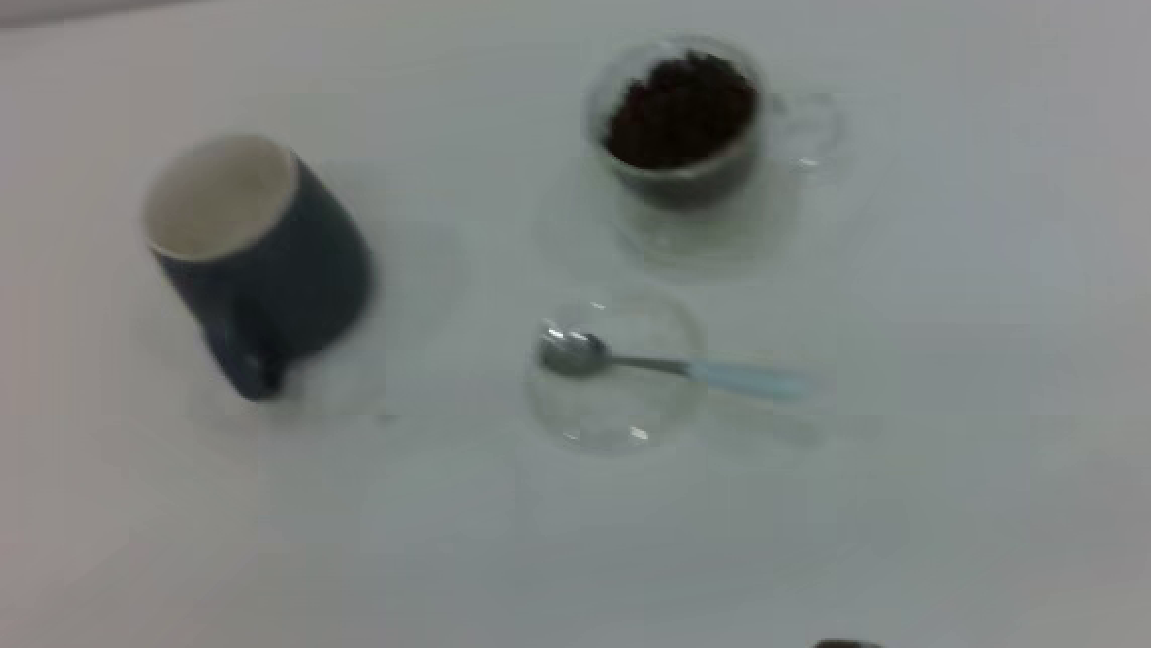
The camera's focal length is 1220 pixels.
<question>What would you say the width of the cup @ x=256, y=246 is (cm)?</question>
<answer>8.7 cm</answer>
